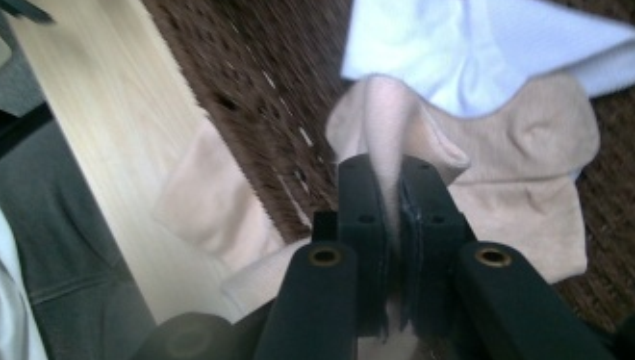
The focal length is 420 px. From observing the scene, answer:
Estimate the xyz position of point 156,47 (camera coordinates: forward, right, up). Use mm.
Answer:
(348, -131, 110)

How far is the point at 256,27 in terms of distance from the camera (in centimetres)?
31.8

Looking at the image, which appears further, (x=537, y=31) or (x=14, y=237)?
(x=14, y=237)

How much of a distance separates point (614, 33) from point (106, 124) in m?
0.370

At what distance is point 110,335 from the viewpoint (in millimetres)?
436

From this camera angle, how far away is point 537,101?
0.236m

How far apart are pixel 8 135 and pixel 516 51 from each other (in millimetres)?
633

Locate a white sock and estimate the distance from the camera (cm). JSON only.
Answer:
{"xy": [458, 39], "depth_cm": 27.0}

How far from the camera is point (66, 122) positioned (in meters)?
0.366

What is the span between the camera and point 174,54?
0.210 m

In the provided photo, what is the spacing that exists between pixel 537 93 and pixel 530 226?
0.079 meters

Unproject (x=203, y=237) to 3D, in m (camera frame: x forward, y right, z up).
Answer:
(0.323, -0.085, -0.043)

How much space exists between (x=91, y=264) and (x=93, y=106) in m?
0.192

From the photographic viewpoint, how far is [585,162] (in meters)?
0.228

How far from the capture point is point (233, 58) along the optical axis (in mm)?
262

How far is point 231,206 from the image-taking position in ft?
1.044

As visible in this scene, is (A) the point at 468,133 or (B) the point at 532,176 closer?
(B) the point at 532,176

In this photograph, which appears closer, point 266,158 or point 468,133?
point 266,158
